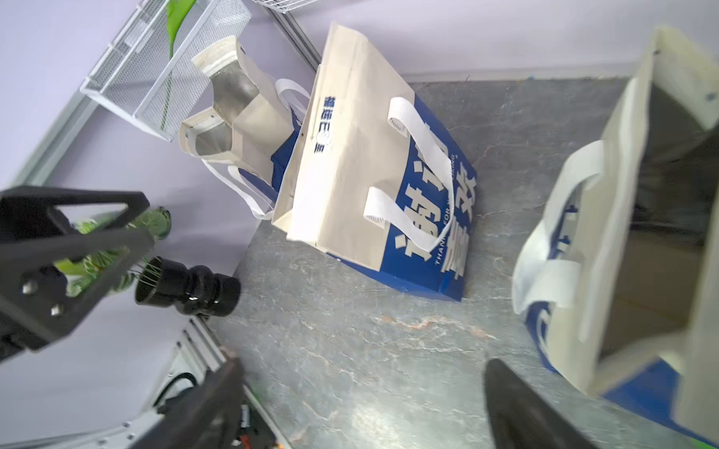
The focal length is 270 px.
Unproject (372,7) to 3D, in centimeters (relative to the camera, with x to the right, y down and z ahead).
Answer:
(2.6, -40.5, 53.8)

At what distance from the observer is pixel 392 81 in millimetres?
264

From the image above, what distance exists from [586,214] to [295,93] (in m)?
0.55

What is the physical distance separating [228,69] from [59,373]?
652mm

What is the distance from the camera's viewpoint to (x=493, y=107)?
49.1cm

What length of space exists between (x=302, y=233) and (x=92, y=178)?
53.4 cm

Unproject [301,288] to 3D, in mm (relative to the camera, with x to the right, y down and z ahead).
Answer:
(-122, 124, 567)

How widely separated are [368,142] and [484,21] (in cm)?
38.8

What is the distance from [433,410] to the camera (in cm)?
36.9

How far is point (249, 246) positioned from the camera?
2.322 feet

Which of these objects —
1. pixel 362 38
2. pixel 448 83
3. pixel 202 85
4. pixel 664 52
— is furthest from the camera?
pixel 448 83

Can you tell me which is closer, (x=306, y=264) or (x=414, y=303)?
(x=414, y=303)

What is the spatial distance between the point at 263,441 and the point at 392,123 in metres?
0.54

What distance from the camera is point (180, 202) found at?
1.974 ft

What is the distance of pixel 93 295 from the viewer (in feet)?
0.56

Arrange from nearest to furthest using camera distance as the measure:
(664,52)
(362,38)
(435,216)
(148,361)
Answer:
(664,52) < (362,38) < (435,216) < (148,361)

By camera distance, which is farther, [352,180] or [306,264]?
[306,264]

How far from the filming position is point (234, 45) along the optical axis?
393 millimetres

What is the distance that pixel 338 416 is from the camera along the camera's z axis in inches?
16.97

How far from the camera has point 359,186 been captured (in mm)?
232

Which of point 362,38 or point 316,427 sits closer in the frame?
point 362,38

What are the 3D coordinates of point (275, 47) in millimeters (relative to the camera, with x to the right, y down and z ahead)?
(-217, -427, 696)

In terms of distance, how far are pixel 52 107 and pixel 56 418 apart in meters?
0.57
